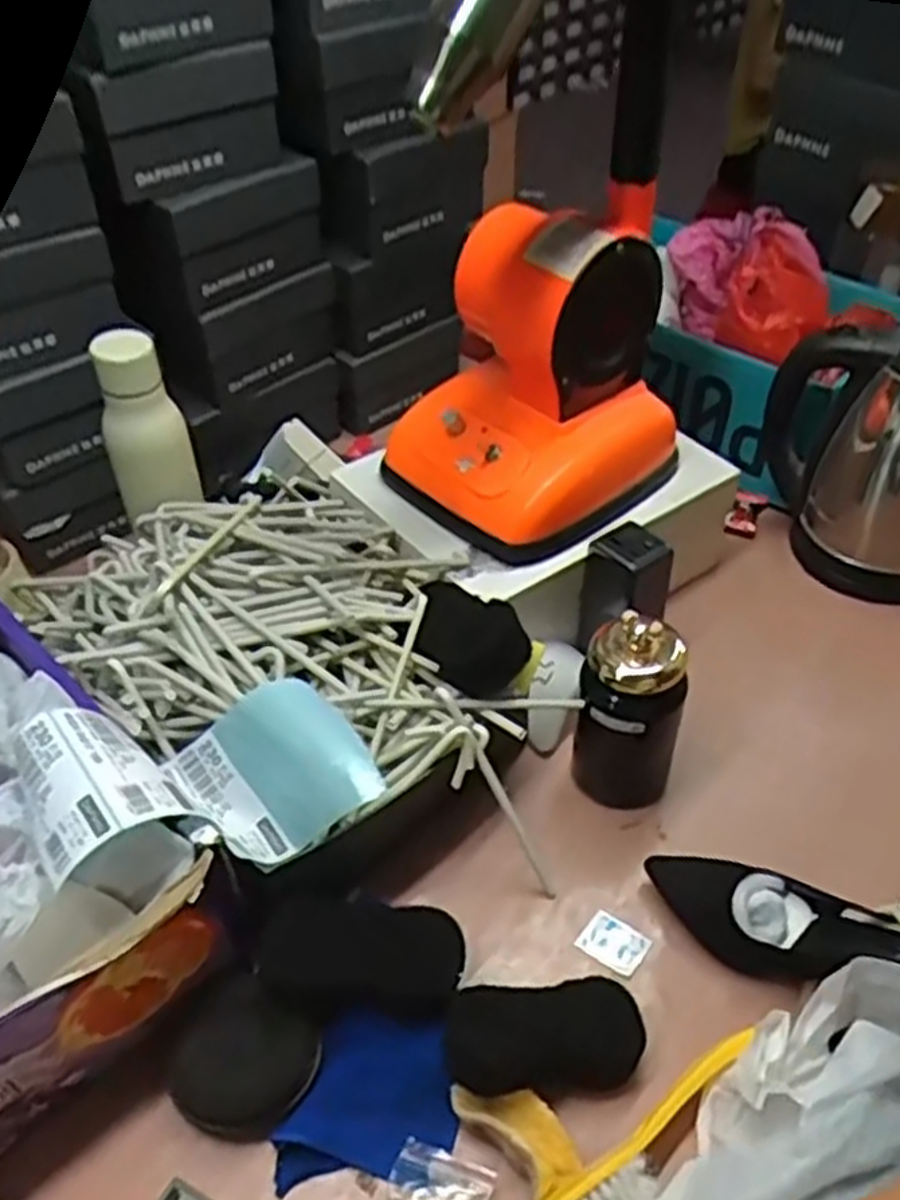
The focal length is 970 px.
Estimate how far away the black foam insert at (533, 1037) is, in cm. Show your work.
Opposite edges: (443, 1042), (646, 1033)
Actual size ≈ 12.8 cm
Size in the image = √((646 − 443)² + (1042 − 1033)²) = 203 px
Depth = focal length × actual size ÷ size in the image = 970 × 12.8 ÷ 203 = 61.2 cm
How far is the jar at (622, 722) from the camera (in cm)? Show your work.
Opposite edges: (648, 617), (606, 807)
Actual size ≈ 14.4 cm
Size in the image = √((648 − 606)² + (807 − 617)²) = 195 px
Depth = focal length × actual size ÷ size in the image = 970 × 14.4 ÷ 195 = 71.6 cm
